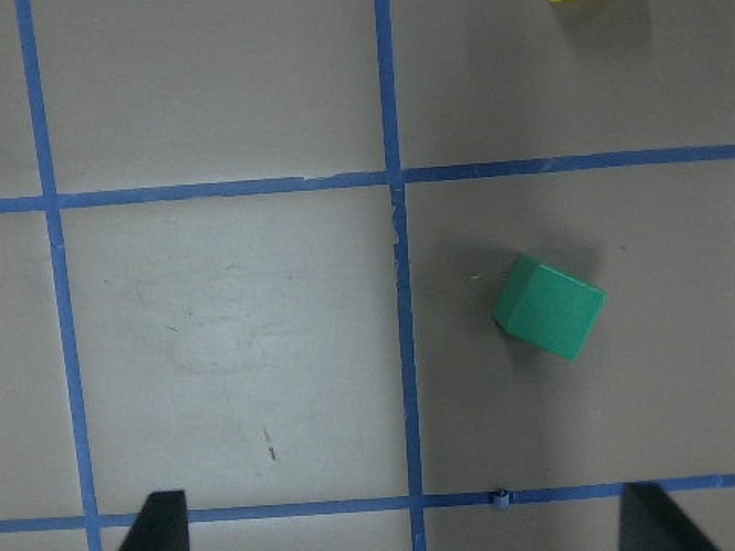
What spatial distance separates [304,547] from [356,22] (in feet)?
1.251

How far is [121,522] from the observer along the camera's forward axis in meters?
0.530

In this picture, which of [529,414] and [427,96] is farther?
[529,414]

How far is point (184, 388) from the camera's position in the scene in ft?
1.682

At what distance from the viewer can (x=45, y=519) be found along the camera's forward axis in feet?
1.737

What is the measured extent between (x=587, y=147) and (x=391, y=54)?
147 millimetres

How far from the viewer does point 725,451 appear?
52.8 cm

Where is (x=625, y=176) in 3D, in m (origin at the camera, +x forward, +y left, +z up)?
(0.490, -0.177, 0.068)

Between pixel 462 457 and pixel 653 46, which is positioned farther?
pixel 462 457

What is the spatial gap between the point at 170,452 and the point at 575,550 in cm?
30.9

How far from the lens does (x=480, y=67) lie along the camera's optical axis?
0.475 m

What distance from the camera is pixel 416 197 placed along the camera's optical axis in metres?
0.490

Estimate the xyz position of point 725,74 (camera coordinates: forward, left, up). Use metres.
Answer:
(0.478, -0.240, 0.135)

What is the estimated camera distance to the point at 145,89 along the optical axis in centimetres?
47.3

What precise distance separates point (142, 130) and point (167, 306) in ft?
0.407

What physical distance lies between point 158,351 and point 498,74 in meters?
0.307

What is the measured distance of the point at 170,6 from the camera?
0.463m

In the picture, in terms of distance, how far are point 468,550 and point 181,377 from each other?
249 millimetres

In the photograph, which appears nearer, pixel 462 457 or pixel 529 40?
pixel 529 40

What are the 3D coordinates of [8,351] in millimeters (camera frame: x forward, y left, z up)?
(505, 259, -55)

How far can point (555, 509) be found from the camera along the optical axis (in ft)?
1.752
